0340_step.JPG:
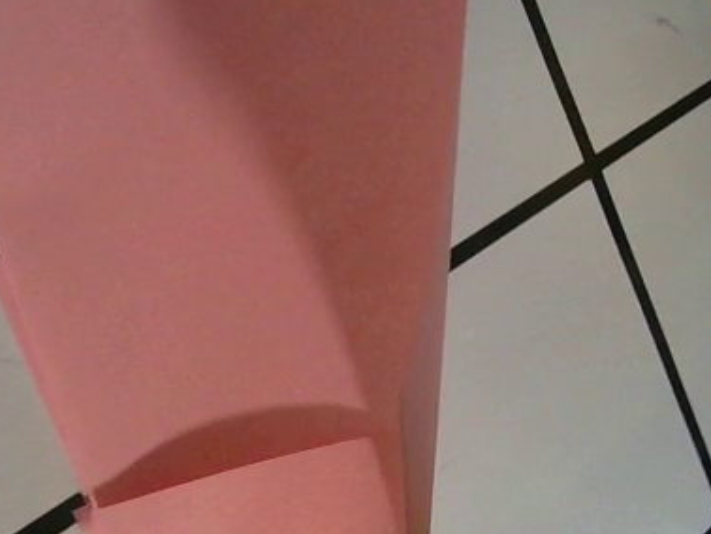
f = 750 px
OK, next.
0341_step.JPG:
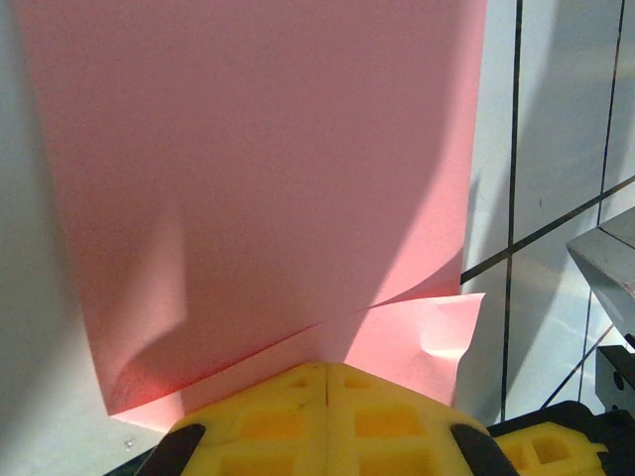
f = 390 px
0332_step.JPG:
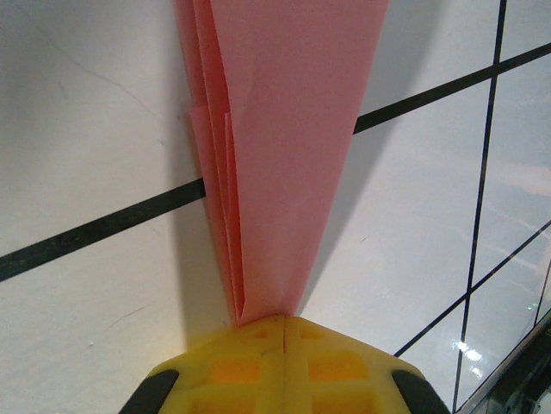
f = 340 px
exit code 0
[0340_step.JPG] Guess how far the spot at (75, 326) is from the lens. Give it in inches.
4.5
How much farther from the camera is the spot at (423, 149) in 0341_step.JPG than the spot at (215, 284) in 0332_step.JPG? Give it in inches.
1.1
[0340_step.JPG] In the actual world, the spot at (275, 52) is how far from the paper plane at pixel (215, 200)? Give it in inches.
1.1
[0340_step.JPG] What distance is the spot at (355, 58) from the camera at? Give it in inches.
5.4
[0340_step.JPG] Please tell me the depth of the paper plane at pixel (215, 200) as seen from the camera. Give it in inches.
4.9
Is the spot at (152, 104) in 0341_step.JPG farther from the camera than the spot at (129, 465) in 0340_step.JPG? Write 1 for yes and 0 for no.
0
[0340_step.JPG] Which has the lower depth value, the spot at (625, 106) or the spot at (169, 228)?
spot at (169, 228)
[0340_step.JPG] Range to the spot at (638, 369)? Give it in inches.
6.7
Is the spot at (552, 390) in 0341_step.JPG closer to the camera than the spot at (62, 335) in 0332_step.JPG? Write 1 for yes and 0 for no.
0
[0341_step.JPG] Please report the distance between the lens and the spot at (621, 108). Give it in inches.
8.0
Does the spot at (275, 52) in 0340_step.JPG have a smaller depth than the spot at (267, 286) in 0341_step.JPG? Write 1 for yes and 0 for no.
0
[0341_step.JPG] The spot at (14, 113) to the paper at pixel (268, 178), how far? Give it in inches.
1.6
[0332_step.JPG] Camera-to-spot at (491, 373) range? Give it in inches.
8.9
